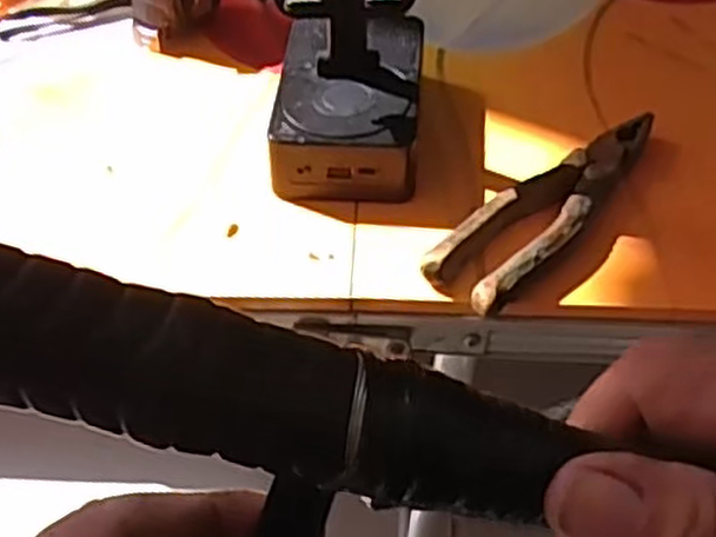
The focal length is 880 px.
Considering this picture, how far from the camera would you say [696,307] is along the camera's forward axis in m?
0.418

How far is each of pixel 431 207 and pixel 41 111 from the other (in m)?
0.252

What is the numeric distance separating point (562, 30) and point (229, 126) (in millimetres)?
221

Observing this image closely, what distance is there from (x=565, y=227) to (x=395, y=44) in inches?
5.84

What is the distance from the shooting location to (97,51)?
0.576 metres

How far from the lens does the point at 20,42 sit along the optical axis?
58.6 cm

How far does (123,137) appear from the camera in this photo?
51.8 centimetres

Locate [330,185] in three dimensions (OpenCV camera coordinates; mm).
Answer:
(-15, -43, 462)

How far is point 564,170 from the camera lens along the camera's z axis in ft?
1.522

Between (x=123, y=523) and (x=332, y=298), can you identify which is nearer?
(x=123, y=523)

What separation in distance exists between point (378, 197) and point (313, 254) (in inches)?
1.93

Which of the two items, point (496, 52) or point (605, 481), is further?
point (496, 52)

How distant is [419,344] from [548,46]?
9.01 inches

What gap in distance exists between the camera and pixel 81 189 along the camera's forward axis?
1.588ft

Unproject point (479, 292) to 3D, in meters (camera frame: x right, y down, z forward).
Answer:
(0.055, 0.012, 0.408)

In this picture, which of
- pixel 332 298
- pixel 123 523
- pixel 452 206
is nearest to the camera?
pixel 123 523

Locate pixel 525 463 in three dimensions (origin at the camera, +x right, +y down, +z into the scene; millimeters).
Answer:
(35, 41, 183)

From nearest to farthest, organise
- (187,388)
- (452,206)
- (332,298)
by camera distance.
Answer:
(187,388), (332,298), (452,206)

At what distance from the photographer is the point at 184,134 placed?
0.517m

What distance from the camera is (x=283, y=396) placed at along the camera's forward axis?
164 mm

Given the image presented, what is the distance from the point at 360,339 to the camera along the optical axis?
0.441 meters

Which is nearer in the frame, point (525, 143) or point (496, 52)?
point (525, 143)

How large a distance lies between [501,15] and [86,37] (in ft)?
0.891
